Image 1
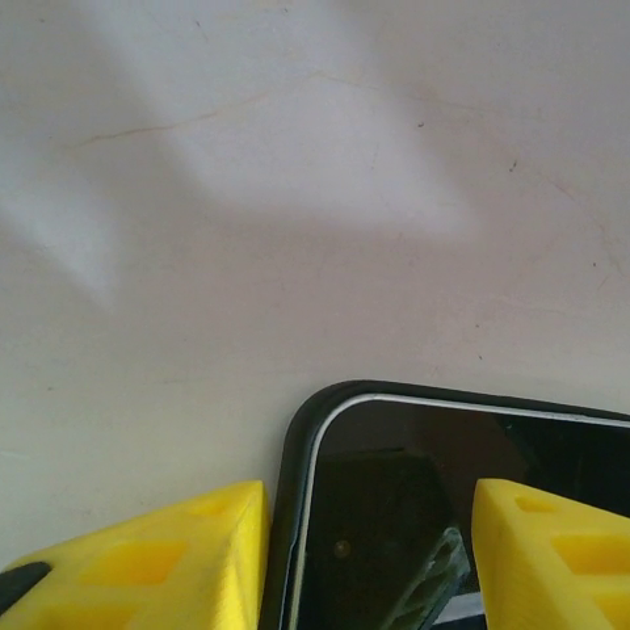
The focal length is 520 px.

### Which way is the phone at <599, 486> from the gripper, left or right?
right

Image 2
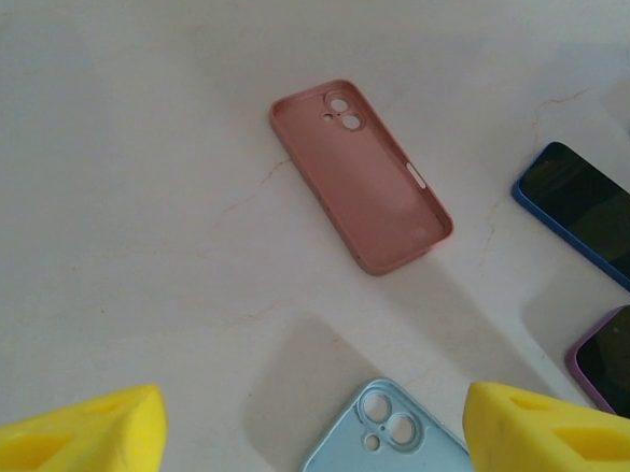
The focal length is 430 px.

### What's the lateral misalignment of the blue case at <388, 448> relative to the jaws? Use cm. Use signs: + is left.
-4.2

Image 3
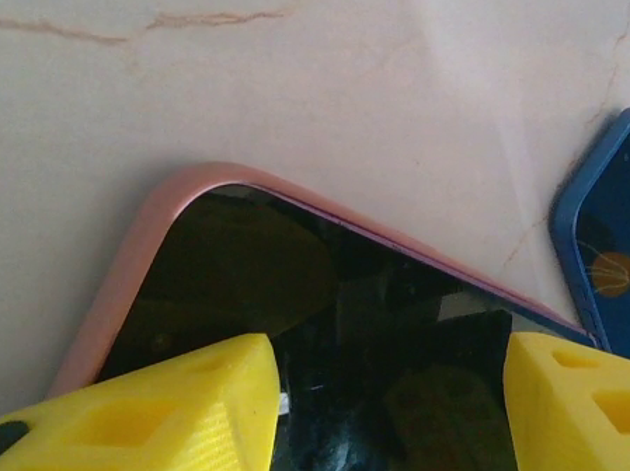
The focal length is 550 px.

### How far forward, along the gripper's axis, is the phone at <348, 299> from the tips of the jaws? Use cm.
1.7

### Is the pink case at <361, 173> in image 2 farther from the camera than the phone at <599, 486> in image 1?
yes

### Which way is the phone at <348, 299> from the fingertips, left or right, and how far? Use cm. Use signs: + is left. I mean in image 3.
+0.7

